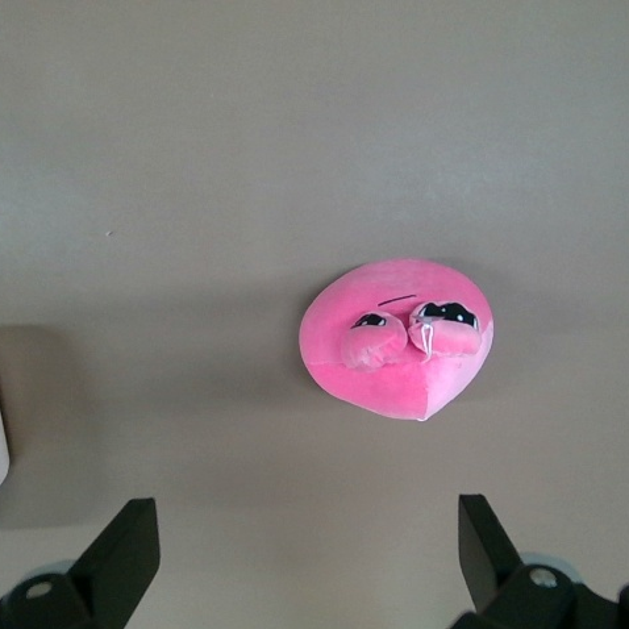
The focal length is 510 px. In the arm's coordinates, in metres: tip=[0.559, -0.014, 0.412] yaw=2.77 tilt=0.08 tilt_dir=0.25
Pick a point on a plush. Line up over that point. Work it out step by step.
Plush: at (396, 336)
Spot straight below the gripper: (344, 345)
Offset right in the image ~ 0.039 m
Offset up in the image ~ 0.010 m
Image right, in the arm's axes = (cos(yaw), sin(yaw)) = (cos(2.77), sin(2.77)) = (-0.932, 0.363)
Image up, in the arm's axes = (-sin(yaw), cos(yaw)) = (-0.363, -0.932)
Move = offset right * image right + offset up * image up = 0.039 * (-0.932, 0.363) + 0.010 * (-0.363, -0.932) = (-0.040, 0.005) m
Target = tip + move = (0.559, -0.014) + (-0.040, 0.005) = (0.519, -0.009) m
Length of the move = sqrt((-0.040)**2 + 0.005**2) = 0.040 m
Lined up already (within 0.02 m)? 0.040 >= 0.02, so no
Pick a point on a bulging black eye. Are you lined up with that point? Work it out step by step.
Bulging black eye: at (370, 321)
Spot straight below the gripper: (344, 345)
Offset right in the image ~ 0.020 m
Offset up in the image ~ 0.018 m
Image right, in the arm's axes = (cos(yaw), sin(yaw)) = (cos(2.77), sin(2.77)) = (-0.932, 0.363)
Image up, in the arm's axes = (-sin(yaw), cos(yaw)) = (-0.363, -0.932)
Move = offset right * image right + offset up * image up = 0.020 * (-0.932, 0.363) + 0.018 * (-0.363, -0.932) = (-0.025, -0.010) m
Target = tip + move = (0.559, -0.014) + (-0.025, -0.010) = (0.534, -0.024) m
Length of the move = sqrt((-0.025)**2 + (-0.010)**2) = 0.027 m
Lined up (within 0.02 m)? 0.027 >= 0.02, so no
